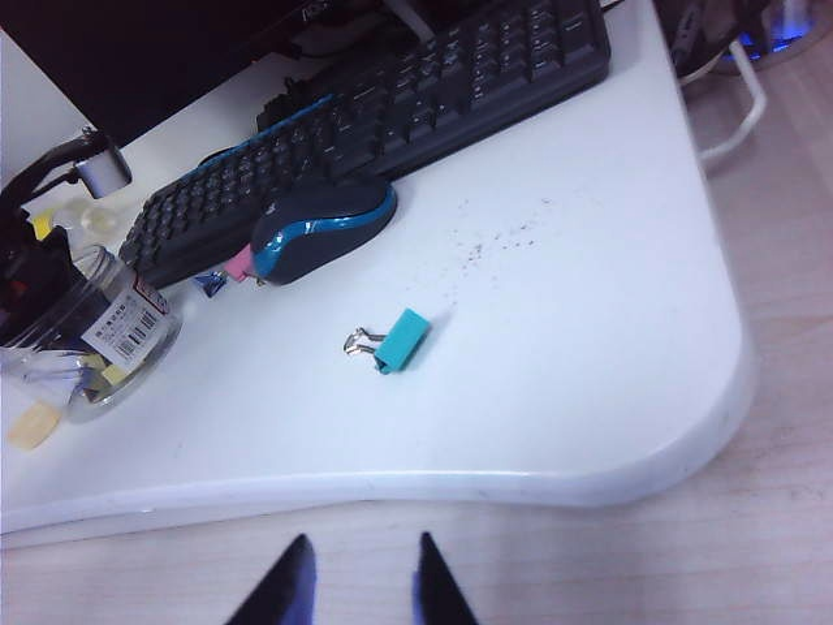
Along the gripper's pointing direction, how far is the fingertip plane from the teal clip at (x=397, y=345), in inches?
5.4 in from the fingertips.
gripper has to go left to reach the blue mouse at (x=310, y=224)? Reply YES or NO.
YES
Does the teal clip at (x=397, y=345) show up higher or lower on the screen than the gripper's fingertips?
The teal clip at (x=397, y=345) is higher in the frame.
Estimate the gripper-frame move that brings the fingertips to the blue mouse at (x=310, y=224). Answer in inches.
Go 2.4 in to the left, 2.1 in down and 9.9 in forward.
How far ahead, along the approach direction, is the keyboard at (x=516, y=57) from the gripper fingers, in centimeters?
Around 31.9 cm to go.
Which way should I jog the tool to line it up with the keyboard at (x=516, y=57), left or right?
Going by the photo, right.
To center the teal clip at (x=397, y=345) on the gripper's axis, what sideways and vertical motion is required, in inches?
In the end effector's frame, pointing the fingers straight at the teal clip at (x=397, y=345) calls for a shift of 0.2 in to the left and 2.2 in down.
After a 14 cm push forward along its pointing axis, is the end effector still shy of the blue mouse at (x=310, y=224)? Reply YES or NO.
YES
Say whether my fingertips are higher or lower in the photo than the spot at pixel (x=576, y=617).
In the photo, the fingertips appear higher than the spot at pixel (x=576, y=617).
